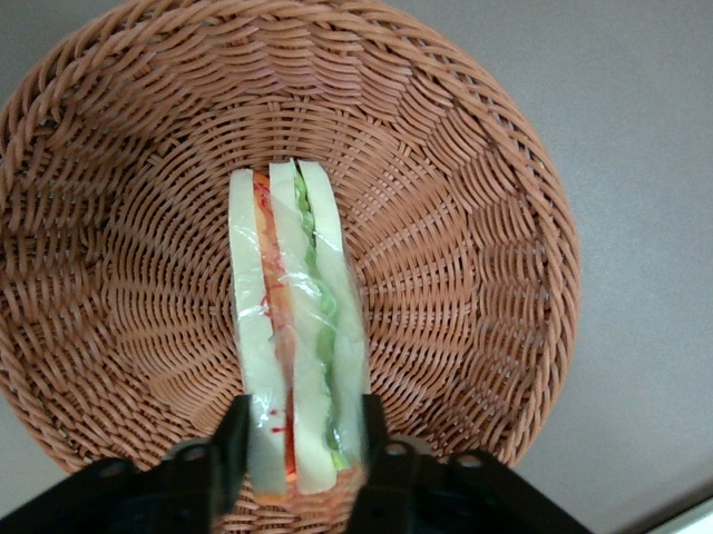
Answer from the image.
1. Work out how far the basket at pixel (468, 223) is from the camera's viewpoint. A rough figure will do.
9in
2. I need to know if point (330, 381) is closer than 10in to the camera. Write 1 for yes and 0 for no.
1
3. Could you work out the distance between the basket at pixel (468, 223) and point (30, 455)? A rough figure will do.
13in
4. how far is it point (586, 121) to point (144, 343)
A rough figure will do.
11in
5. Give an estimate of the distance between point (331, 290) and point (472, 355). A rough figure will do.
5in
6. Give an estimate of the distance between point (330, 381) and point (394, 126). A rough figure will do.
5in
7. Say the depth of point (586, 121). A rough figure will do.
9in
